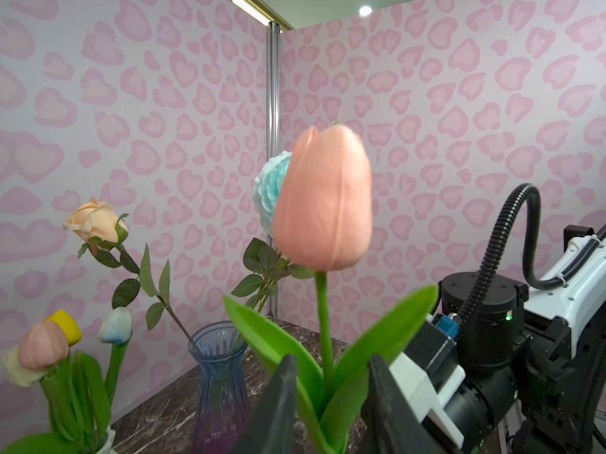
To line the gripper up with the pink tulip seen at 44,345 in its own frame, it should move 0.286 m to the left and 0.135 m down.
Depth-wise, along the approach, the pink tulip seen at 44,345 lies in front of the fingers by 0.117 m.
